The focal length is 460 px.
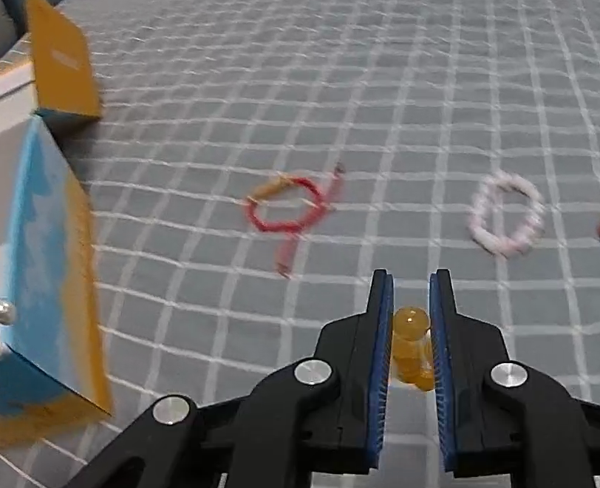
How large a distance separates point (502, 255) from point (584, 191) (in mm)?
108

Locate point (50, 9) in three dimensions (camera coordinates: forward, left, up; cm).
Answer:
(39.8, 29.2, 23.0)

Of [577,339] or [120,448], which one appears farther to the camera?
[577,339]

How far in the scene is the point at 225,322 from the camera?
1.089 feet

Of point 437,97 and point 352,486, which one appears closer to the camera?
point 352,486

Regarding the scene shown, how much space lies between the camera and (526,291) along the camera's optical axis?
29.1 cm

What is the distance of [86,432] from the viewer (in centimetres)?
30.1

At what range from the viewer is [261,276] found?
34.9 cm

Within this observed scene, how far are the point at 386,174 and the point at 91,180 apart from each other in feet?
1.047

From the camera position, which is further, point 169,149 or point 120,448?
point 169,149

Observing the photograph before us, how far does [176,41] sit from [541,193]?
0.589 meters

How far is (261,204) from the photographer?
0.396m

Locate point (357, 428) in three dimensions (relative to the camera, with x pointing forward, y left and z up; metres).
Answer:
(0.070, -0.008, -0.030)

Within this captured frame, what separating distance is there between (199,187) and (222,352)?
0.563 ft

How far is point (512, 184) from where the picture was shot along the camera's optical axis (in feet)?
1.137

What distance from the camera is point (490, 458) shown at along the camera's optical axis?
6.2 centimetres

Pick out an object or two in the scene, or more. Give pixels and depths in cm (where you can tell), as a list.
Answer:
- yellow amber bead bracelet [412, 345]
- red cord bracelet [287, 205]
- box lid [59, 61]: 41.8 cm
- grey checked bedspread [477, 25]: 53.8 cm
- pink bead bracelet [507, 224]

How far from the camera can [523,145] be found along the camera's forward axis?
382mm
